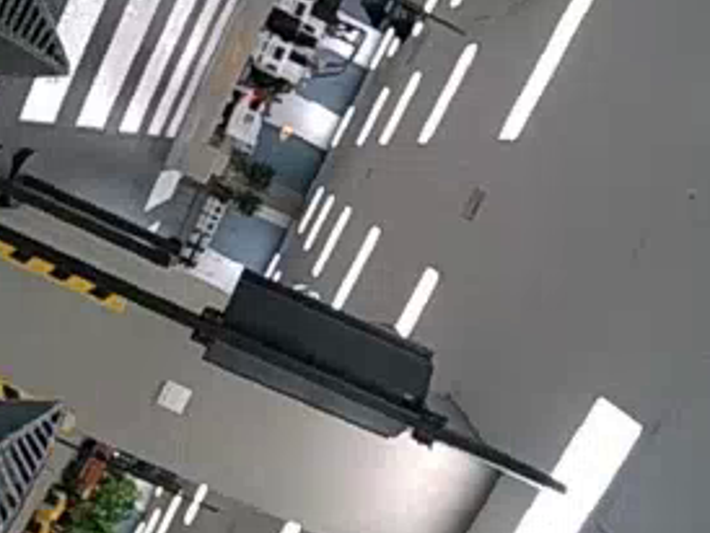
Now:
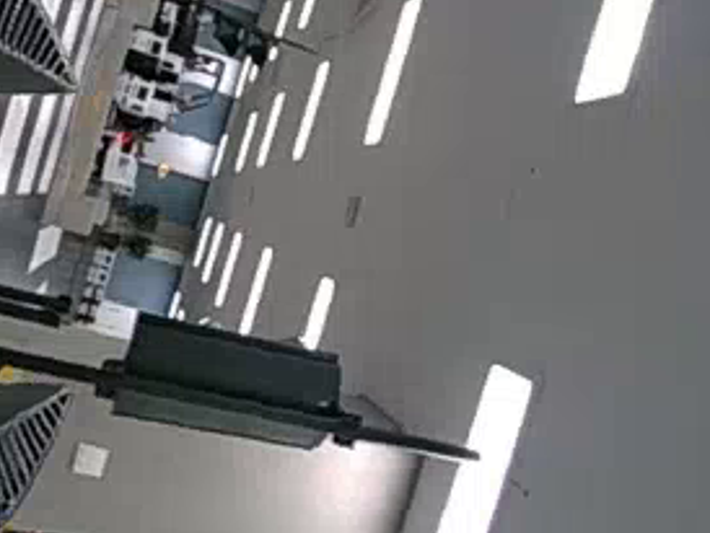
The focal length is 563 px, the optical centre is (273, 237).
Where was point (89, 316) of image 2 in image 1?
[191, 261]
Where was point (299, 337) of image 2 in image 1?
[394, 324]
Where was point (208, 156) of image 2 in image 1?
[331, 125]
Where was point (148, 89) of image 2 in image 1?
[285, 50]
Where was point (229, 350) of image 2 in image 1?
[323, 323]
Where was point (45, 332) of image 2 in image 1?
[151, 269]
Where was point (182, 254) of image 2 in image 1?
[289, 218]
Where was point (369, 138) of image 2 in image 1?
[505, 132]
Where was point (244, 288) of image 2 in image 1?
[345, 263]
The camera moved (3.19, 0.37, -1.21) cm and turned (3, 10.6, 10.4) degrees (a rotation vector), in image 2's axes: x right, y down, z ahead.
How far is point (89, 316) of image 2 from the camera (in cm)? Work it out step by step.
Match in image 1: (191, 261)
Lens distortion: small
Corrected for the turn = (191, 261) rotated by (-3, -10.6, -10.4) degrees = (89, 317)
Parallax in y = 317 − 316 = 1 px, too small to triangulate
Depth by eye ≈ 881.0 cm
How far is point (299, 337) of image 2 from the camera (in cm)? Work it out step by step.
Match in image 1: (394, 324)
Lens distortion: small
Corrected for the turn = (394, 324) rotated by (-3, -10.6, -10.4) degrees = (305, 338)
Parallax in x = 305 − 299 = 6 px, too small to triangulate
Depth by eye ≈ 474.7 cm
